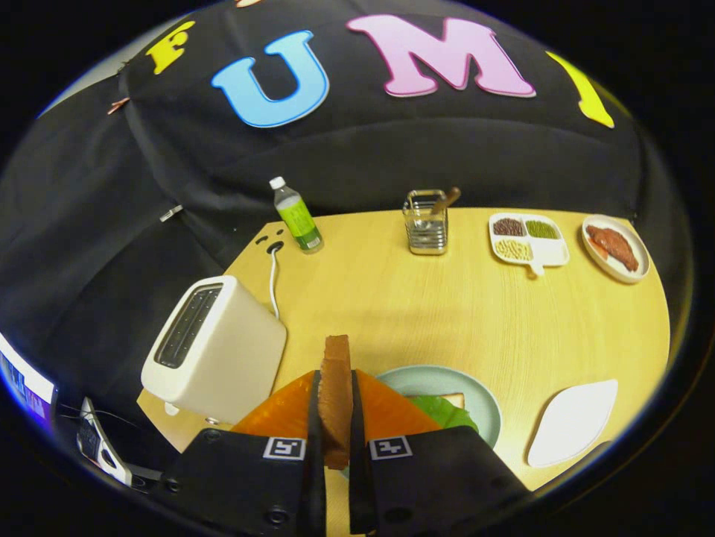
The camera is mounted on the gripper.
Tell which is farther away: the metal utensil holder @ (427, 222) or the green-labelled bottle @ (296, 217). green-labelled bottle
How distant is the white toaster @ (213, 351) from point (401, 419) in metres? Number only. 0.221
What is the depth value of the pale green plate @ (444, 377) in metres? Number only. 0.244
what depth is point (269, 131) at
Answer in metres. Number only. 0.530
Hey, which is nearer the camera, point (319, 210) or point (490, 230)? point (490, 230)
